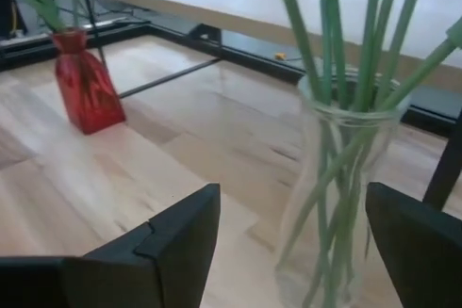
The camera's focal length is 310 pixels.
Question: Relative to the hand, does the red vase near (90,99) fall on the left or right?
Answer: Left.

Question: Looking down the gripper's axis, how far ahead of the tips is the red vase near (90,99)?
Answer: 23.9 centimetres.

